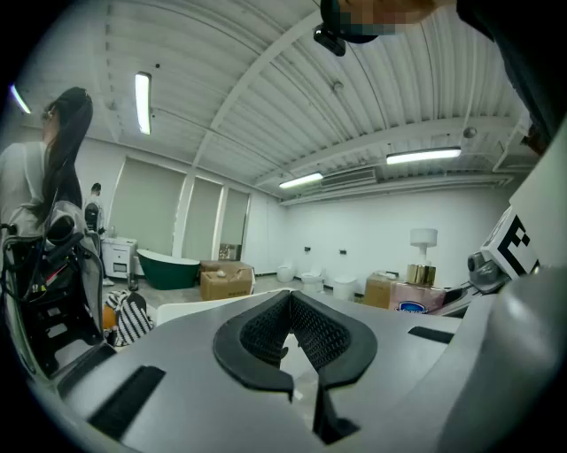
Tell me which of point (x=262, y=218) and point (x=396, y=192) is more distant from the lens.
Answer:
point (x=262, y=218)
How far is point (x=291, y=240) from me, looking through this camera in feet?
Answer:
15.0 feet
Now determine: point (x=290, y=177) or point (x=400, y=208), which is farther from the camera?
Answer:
point (x=290, y=177)
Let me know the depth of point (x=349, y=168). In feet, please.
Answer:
8.1 feet
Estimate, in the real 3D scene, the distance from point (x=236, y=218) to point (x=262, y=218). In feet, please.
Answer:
2.8 feet
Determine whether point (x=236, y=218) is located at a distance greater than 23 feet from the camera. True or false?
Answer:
false
